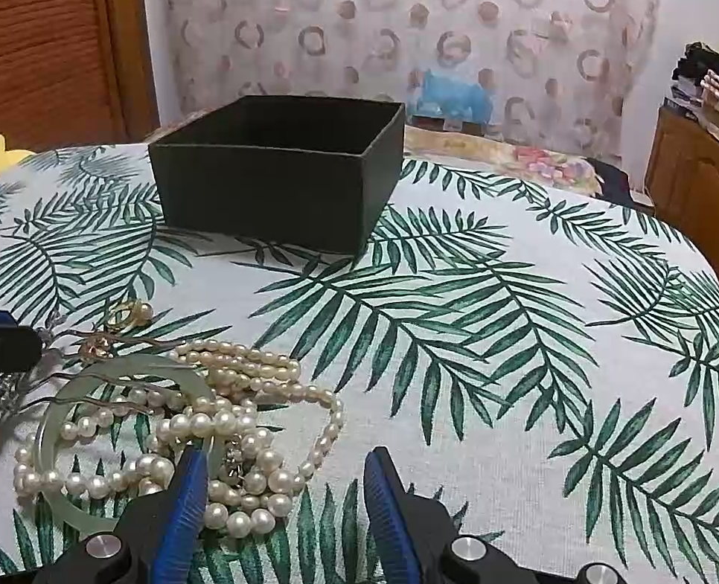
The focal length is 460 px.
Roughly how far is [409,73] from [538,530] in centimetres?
210.8

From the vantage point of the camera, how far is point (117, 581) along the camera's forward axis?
0.059 meters

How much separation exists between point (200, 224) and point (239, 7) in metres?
2.127

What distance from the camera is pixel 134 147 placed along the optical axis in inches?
16.36

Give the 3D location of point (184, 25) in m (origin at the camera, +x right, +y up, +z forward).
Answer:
(-0.816, 1.392, 1.934)

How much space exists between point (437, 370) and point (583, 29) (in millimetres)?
2071

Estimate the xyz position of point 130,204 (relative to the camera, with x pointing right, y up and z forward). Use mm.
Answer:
(-164, 68, 302)

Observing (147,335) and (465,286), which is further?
(465,286)

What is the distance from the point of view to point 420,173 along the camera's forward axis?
35.0 centimetres

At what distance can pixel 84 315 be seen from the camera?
0.201 metres

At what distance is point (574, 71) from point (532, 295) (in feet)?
6.483

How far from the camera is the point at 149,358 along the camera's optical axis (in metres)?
0.159

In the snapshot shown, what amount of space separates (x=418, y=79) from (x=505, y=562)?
7.036ft

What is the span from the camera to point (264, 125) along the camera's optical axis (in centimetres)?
33.9

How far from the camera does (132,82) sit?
51.52 inches

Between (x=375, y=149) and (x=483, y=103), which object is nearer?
(x=375, y=149)

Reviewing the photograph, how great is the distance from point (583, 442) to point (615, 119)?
2.109m

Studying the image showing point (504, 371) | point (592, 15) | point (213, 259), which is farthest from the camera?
point (592, 15)

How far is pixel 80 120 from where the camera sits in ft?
3.606

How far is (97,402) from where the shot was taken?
5.88 inches

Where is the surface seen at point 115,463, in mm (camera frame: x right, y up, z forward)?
(-85, -60, 137)

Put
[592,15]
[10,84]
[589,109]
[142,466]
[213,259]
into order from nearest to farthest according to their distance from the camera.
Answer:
1. [142,466]
2. [213,259]
3. [10,84]
4. [592,15]
5. [589,109]
